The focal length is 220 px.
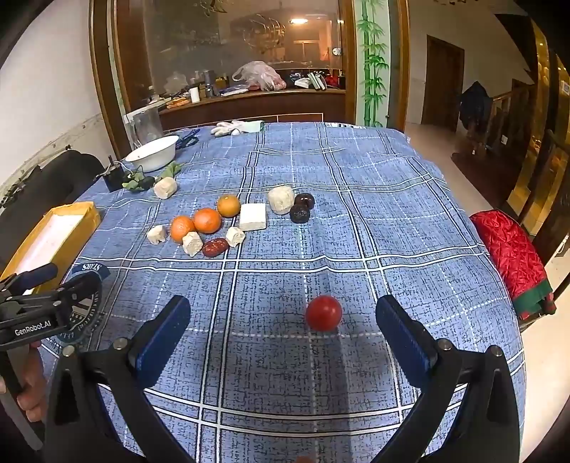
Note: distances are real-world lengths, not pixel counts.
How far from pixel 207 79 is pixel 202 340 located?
1.185 m

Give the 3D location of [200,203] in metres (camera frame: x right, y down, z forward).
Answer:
(-0.127, -0.049, 0.325)

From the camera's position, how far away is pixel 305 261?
0.233 metres

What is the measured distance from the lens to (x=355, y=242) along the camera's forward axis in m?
0.246

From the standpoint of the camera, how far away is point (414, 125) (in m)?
3.234

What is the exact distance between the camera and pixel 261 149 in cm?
46.6

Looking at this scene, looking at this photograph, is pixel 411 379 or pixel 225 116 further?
pixel 225 116

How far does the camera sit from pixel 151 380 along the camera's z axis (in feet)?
0.187

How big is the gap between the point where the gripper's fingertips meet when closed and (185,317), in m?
0.060

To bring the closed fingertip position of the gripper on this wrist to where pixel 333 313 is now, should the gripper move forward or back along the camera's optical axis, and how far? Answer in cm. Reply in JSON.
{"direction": "forward", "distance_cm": 2.9}

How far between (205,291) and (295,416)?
0.148 meters

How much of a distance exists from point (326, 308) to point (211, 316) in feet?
0.349

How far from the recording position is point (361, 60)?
29.54 inches

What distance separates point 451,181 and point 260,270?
2.547m

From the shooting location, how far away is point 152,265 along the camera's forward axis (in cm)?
23.9

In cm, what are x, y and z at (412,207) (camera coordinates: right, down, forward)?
(19.6, -4.3, 28.6)

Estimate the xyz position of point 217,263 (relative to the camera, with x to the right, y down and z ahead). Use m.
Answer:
(-0.073, 0.031, 0.240)

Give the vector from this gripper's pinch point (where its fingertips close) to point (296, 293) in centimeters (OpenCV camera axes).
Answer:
(1.2, 1.9, 7.5)

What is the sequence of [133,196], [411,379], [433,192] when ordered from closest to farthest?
1. [411,379]
2. [433,192]
3. [133,196]

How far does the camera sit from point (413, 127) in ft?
10.361

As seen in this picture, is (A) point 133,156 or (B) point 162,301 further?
(A) point 133,156

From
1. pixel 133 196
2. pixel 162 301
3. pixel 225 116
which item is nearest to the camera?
pixel 162 301

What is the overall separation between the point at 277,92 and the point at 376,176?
69.6 cm

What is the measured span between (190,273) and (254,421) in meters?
0.170

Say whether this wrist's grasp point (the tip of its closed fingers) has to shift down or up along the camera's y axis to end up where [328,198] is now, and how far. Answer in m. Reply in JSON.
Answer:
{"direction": "up", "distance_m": 0.089}

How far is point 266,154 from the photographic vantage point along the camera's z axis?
0.447 m

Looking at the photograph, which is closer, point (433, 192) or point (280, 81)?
point (433, 192)
